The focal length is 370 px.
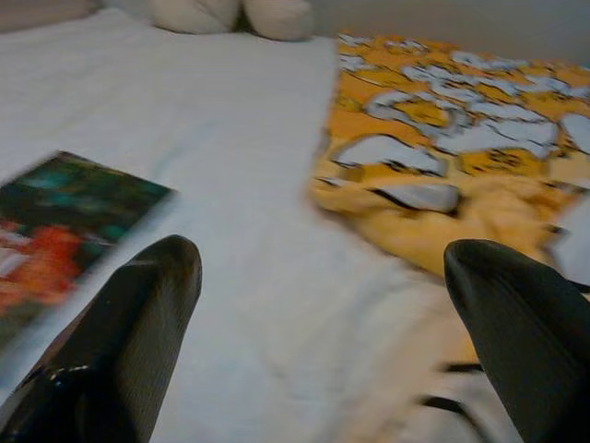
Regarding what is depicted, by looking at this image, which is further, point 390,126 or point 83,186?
point 390,126

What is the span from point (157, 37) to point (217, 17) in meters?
0.20

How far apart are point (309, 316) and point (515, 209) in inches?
7.76

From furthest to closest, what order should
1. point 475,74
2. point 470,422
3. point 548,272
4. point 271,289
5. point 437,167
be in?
point 475,74, point 437,167, point 271,289, point 470,422, point 548,272

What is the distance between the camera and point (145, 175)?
0.41 m

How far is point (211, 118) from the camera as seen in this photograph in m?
0.56

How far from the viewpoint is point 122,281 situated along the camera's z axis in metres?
0.07

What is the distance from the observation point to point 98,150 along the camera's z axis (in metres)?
0.45

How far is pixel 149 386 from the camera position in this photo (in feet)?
0.23

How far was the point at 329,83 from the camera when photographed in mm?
764

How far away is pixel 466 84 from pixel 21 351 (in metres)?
0.88

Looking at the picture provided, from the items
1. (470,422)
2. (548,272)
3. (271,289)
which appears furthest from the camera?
(271,289)

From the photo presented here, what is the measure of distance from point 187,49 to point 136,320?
95.9 centimetres

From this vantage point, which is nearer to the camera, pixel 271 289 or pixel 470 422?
pixel 470 422

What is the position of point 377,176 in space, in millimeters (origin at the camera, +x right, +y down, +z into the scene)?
(96, -48, 428)

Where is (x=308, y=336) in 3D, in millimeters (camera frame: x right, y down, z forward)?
(11, 85, 270)

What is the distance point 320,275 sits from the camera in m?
0.31

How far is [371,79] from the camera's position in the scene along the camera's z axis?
77.9 centimetres

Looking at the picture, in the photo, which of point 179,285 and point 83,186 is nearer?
point 179,285

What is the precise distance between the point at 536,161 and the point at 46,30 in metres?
1.12

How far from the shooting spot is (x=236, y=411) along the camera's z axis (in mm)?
234

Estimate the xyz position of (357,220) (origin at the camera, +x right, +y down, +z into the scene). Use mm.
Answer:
(61, 2, 356)

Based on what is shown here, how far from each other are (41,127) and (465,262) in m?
0.56
